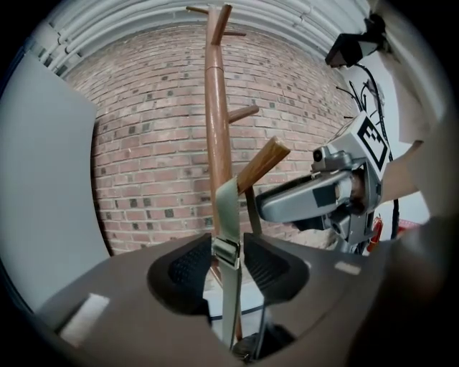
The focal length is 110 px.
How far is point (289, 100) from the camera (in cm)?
52.0
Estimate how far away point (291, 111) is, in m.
0.526
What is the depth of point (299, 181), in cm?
15.5
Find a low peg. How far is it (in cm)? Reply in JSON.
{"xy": [265, 164], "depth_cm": 7.7}
